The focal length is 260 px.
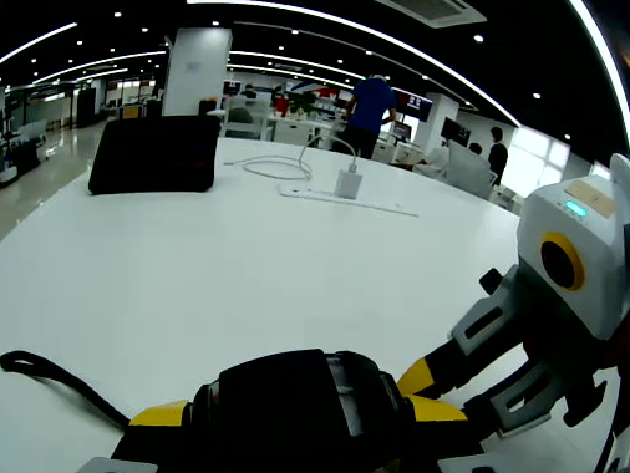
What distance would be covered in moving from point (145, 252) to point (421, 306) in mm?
300

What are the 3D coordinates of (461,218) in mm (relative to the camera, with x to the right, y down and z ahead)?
(417, -64, 678)

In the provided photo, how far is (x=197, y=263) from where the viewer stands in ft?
0.794

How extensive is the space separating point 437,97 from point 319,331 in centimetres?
704.3

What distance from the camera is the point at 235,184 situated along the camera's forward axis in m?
0.461

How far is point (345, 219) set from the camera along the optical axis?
421 mm

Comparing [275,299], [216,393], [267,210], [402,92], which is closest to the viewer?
[216,393]

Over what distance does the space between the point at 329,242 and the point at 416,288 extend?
0.123 metres

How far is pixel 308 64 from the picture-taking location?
5.290 meters

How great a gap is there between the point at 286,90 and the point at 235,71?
1347mm

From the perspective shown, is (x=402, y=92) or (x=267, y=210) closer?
(x=267, y=210)

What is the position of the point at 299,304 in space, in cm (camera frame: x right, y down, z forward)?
(-1.4, 5.9, 22.4)

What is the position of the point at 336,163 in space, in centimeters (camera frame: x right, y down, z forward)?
(7.0, -23.7, 83.6)

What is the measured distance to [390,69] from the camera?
528.2 cm

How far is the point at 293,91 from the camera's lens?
5.177 m

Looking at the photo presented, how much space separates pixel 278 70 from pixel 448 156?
545.0 centimetres

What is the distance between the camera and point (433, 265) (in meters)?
0.355

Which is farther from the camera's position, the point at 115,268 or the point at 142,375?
the point at 115,268

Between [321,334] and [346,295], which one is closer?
[321,334]

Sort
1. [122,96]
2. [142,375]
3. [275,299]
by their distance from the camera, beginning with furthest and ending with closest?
[122,96] → [275,299] → [142,375]

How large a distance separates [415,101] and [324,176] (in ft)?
13.203

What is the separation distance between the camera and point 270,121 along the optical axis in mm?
3150

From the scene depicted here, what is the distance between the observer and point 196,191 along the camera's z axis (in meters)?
0.405
